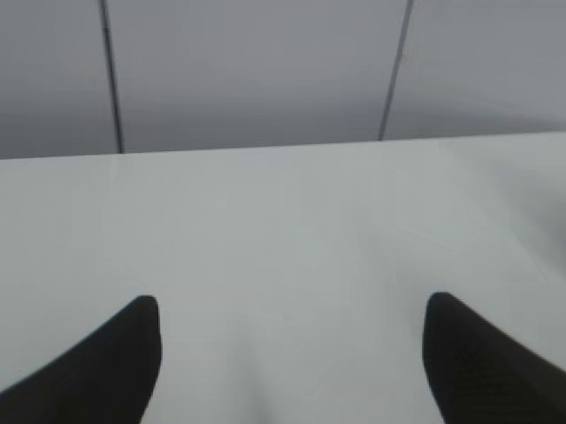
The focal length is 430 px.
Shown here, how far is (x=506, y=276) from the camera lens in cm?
36.1

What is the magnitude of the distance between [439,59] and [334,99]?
173 mm

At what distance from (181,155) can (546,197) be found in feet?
1.34

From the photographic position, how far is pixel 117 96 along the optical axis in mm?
523

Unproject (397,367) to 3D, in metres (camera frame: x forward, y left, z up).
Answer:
(0.269, -0.070, -0.105)

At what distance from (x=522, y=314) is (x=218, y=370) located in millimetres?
227

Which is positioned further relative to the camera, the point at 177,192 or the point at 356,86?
the point at 356,86

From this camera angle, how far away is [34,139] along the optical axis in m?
0.51

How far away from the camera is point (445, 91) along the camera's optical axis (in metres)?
0.69

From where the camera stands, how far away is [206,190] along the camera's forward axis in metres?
0.42

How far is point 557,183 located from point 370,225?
28.5cm

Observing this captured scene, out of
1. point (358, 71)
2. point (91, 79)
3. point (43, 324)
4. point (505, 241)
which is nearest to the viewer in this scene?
point (43, 324)

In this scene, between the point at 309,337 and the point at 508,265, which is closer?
the point at 309,337

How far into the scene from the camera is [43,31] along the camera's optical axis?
1.514 ft

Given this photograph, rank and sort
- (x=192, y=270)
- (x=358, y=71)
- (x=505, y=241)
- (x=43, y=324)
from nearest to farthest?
(x=43, y=324)
(x=192, y=270)
(x=505, y=241)
(x=358, y=71)

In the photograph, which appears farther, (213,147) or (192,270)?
(213,147)

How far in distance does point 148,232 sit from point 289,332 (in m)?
0.14

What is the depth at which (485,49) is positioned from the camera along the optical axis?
0.67 meters

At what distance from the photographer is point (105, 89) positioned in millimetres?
513

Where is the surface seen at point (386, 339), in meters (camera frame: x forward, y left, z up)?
(0.288, -0.068, -0.094)

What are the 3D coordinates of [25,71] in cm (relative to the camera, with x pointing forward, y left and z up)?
(47.6, 27.9, 13.6)

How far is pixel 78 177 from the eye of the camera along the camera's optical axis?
410 millimetres

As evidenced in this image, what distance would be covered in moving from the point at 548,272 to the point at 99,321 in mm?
354
